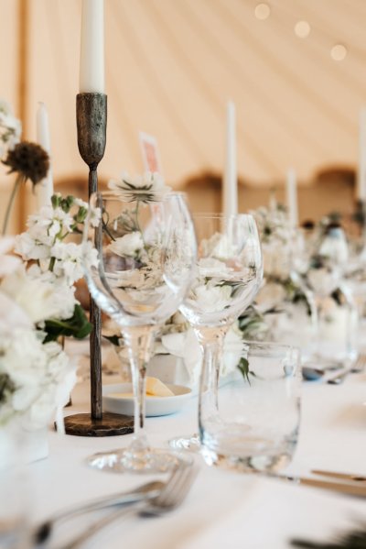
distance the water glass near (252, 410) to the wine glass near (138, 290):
0.123 meters
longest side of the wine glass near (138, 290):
0.208 meters
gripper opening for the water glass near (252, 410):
0.076 meters
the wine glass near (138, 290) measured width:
0.072 meters
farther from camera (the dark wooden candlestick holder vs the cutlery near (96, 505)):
the dark wooden candlestick holder
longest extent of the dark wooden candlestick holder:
0.303 meters
